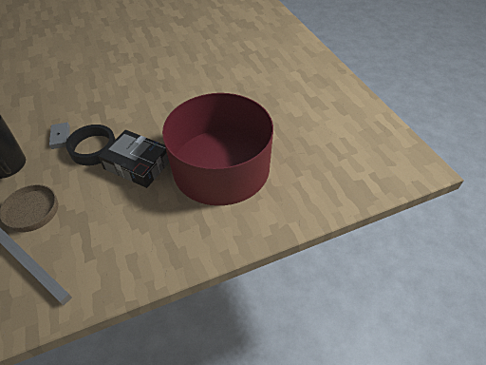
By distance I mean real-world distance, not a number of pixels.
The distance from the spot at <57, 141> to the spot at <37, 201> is 14.7 cm.
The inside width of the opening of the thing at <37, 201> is 9.0 cm.
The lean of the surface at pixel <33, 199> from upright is 90 degrees.
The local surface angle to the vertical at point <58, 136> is 89 degrees.
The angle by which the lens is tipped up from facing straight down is 39 degrees.
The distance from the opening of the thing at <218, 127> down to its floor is 9.4 cm.
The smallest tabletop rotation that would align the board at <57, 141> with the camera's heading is 14 degrees.
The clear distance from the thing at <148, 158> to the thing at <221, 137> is 0.6 cm.
